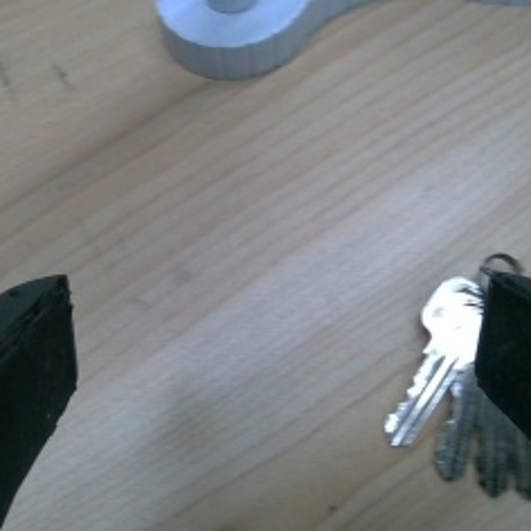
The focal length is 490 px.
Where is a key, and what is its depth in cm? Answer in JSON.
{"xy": [451, 309], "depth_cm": 14.5}
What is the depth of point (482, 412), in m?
0.136
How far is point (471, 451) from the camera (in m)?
0.133
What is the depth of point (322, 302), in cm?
15.2
